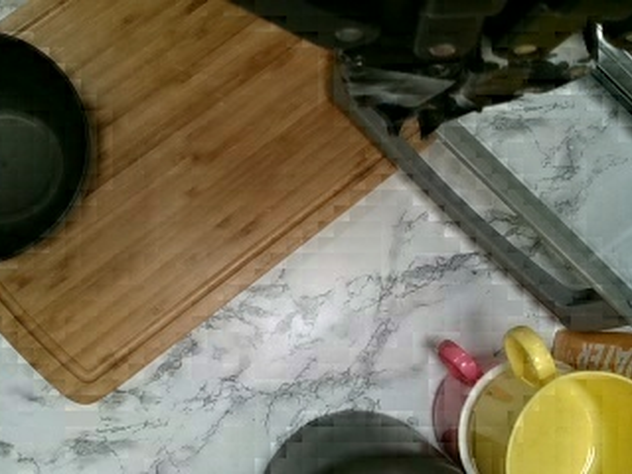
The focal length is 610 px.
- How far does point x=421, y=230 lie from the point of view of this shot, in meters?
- 0.524m.
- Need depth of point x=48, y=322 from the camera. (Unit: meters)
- 0.475m.
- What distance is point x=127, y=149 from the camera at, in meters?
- 0.493m.
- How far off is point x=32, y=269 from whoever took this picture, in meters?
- 0.478m.
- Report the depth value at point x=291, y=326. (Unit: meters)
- 0.509m.
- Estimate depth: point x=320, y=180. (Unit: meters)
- 0.505m.
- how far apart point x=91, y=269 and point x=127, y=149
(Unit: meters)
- 0.101m.
